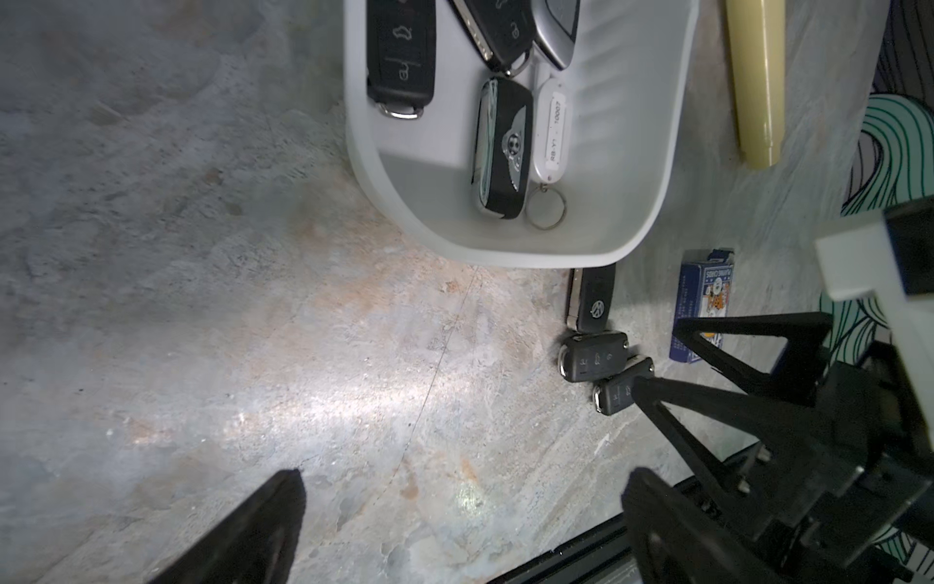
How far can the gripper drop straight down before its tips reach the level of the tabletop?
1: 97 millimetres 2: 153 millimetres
1: 97 millimetres
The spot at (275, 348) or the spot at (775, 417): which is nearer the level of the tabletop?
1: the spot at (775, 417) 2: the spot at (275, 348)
2: the spot at (275, 348)
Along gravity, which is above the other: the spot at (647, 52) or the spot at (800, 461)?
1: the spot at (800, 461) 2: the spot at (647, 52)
1: the spot at (800, 461)
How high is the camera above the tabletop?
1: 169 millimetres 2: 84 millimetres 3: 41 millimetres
1: 169 millimetres
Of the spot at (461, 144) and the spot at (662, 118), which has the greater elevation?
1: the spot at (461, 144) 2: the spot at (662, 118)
2: the spot at (662, 118)
